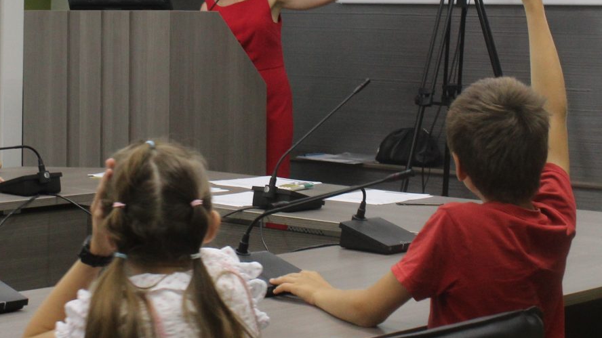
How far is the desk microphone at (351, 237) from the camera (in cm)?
217.6
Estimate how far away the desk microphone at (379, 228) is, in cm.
253.1
